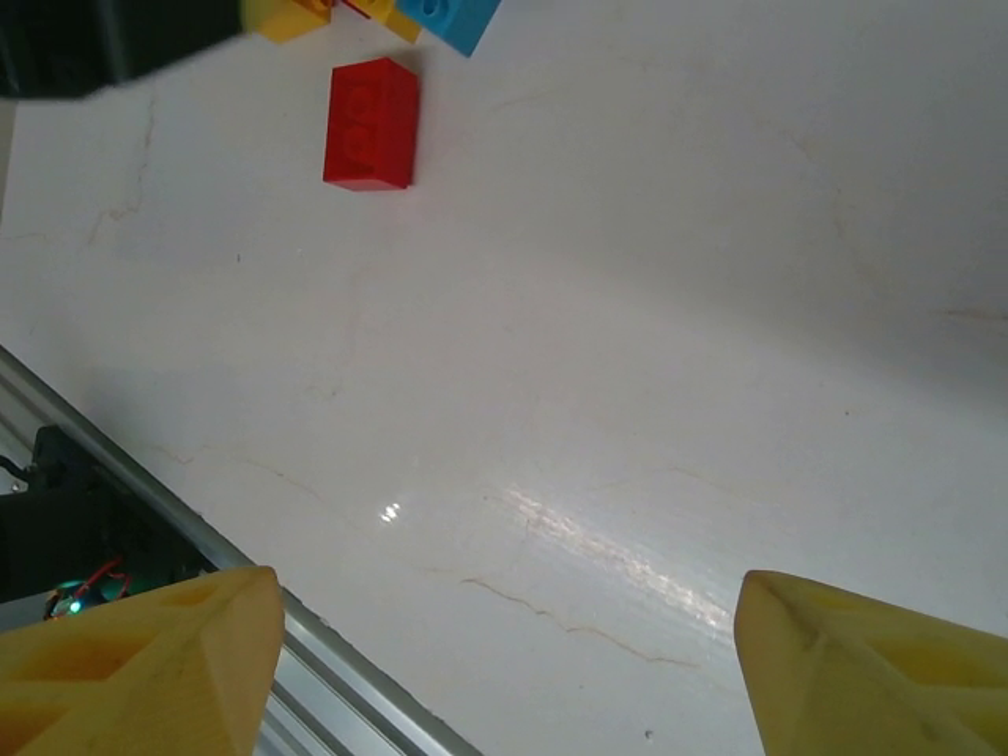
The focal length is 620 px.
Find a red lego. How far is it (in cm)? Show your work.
Position in the image: (372, 95)
Edge pixels: (329, 120), (415, 128)
Size in the image = √((415 − 329)² + (128 − 120)²) = 86 px
True size ≈ 3.6 cm
Depth = focal length × true size ÷ size in the image = 620 × 3.6 ÷ 86 = 26.0 cm
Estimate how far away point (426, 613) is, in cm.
26.6
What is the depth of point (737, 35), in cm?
19.6
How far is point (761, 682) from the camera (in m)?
0.086
